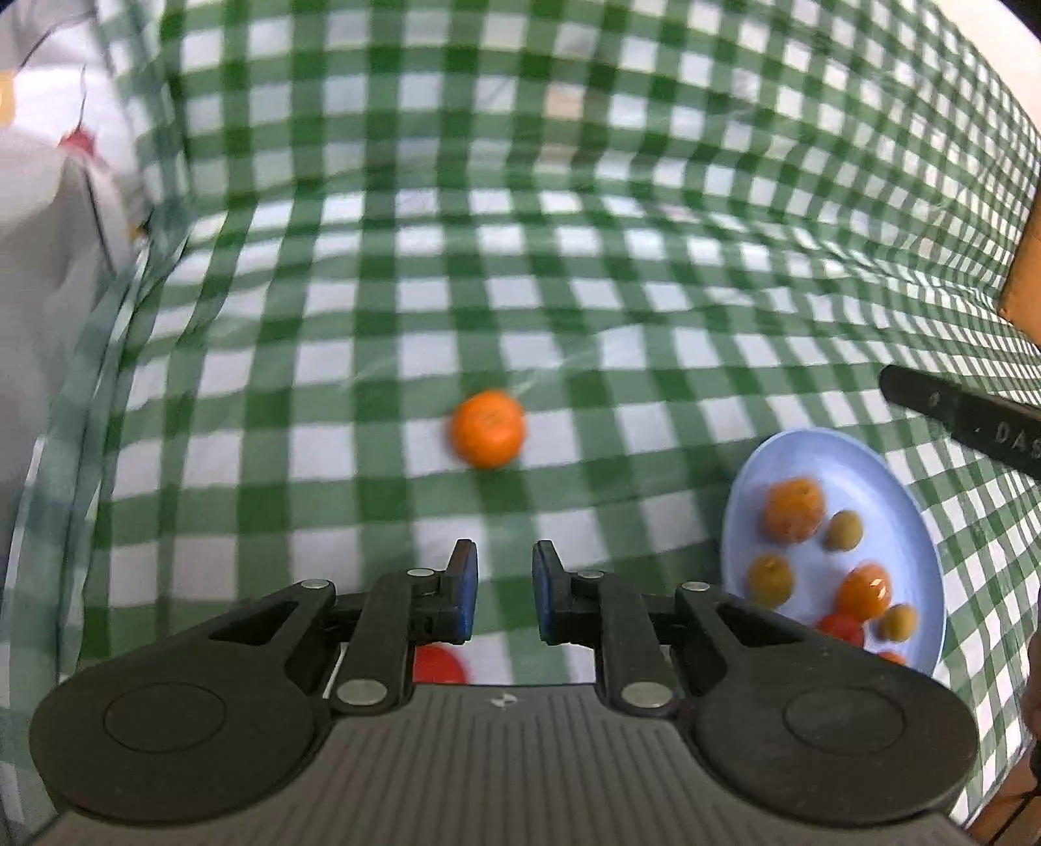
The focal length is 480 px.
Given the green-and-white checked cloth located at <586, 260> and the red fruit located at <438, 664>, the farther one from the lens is the green-and-white checked cloth.
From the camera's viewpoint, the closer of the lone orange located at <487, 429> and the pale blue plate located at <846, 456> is the lone orange.
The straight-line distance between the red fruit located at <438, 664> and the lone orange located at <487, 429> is 4.5 in.
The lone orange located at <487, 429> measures 1.6 in across.
